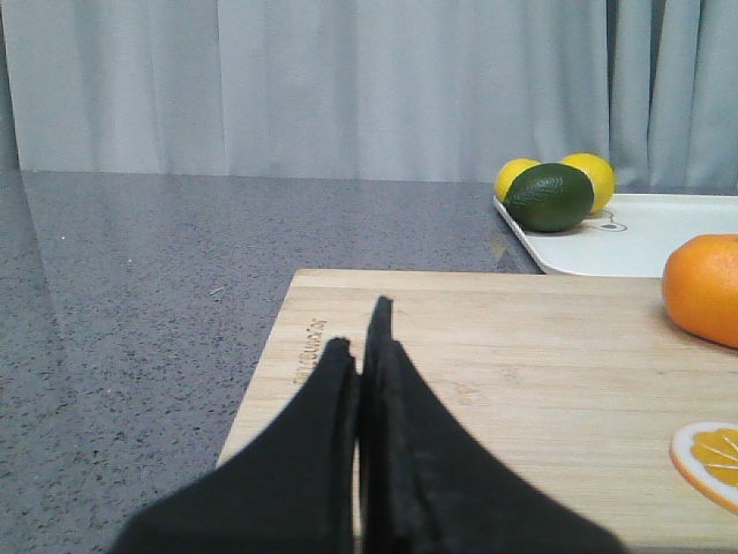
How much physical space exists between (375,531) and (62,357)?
299 millimetres

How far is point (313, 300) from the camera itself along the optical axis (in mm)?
364

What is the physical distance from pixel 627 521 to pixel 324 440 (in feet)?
0.547

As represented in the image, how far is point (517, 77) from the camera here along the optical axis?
0.739 metres

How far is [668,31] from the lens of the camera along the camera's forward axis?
0.718 metres

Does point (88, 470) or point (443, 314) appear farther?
point (443, 314)

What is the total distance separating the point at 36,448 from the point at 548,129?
2.255 feet

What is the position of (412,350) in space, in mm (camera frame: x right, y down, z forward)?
(23, 54, 306)

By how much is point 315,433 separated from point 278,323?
0.256m

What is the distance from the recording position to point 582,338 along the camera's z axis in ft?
1.056

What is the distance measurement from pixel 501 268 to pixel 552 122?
0.367m

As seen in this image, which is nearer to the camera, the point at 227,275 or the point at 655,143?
the point at 227,275

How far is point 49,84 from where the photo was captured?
2.458 ft

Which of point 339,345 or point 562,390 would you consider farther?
point 562,390

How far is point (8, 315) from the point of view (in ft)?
1.228

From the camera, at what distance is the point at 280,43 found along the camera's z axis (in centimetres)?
72.6

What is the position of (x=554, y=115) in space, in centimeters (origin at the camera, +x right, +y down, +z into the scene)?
(24.5, -18.0, 75.5)

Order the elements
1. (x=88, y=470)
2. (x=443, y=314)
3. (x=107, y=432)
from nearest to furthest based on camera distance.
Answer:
(x=88, y=470)
(x=107, y=432)
(x=443, y=314)

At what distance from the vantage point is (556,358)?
11.82 inches

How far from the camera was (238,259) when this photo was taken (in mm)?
483

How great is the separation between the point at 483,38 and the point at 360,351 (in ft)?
1.797

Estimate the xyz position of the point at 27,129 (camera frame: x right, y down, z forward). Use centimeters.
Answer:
(-46.4, -16.4, 77.2)

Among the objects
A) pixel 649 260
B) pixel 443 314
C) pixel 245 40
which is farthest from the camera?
pixel 245 40
